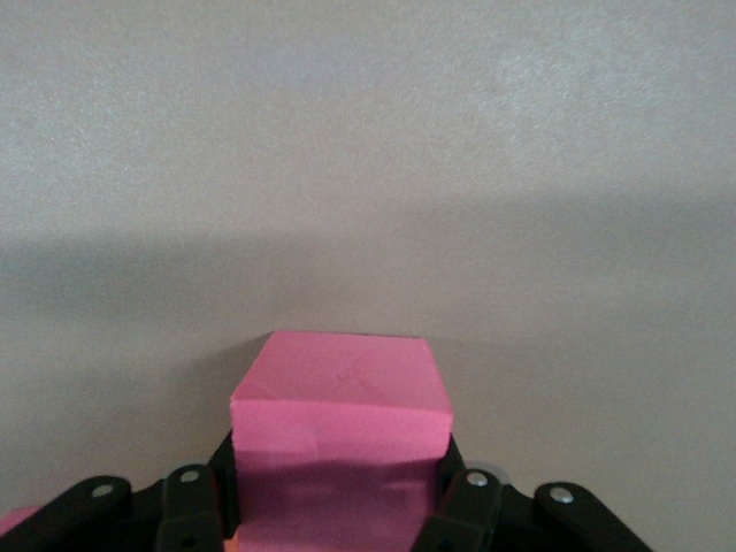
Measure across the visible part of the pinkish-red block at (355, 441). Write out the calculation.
Actual span ≈ 5.7 cm
Opposite edges: (234, 441), (447, 441)
Span in pixels = 447 - 234 = 213 px
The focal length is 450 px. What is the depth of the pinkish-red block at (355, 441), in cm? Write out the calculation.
Depth = focal length × actual span / span in pixels = 450 × 5.7 / 213 = 12.0 cm
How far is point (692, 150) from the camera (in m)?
0.17
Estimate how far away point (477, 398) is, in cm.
18.3
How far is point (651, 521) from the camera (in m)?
0.20
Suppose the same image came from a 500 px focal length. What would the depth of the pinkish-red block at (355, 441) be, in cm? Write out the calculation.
Depth = focal length × actual span / span in pixels = 500 × 5.7 / 213 = 13.4 cm
